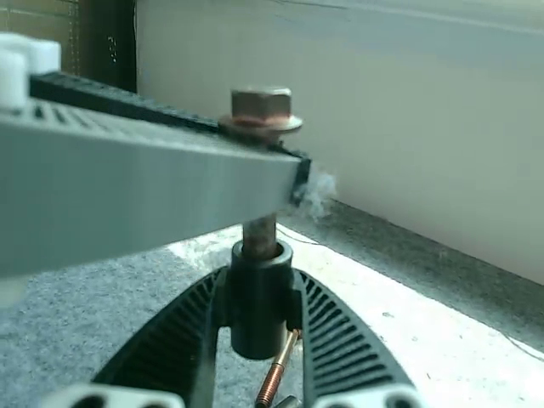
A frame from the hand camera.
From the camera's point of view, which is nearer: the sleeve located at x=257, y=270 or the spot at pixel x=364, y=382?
The spot at pixel x=364, y=382
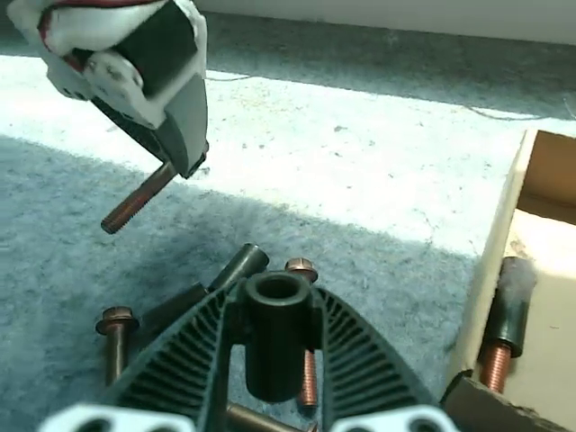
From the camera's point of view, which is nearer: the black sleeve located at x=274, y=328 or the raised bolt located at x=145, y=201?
The black sleeve
